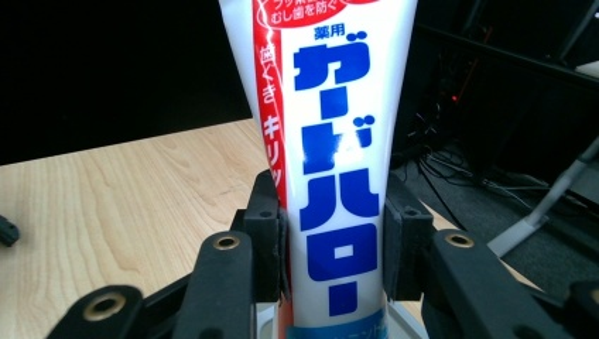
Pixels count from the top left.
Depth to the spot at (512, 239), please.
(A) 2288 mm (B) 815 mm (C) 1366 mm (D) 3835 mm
C
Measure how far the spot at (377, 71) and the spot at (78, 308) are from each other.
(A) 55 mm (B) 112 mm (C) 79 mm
C
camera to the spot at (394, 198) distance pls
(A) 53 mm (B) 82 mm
B
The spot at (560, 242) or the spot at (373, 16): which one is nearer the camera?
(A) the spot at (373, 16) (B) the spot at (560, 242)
A
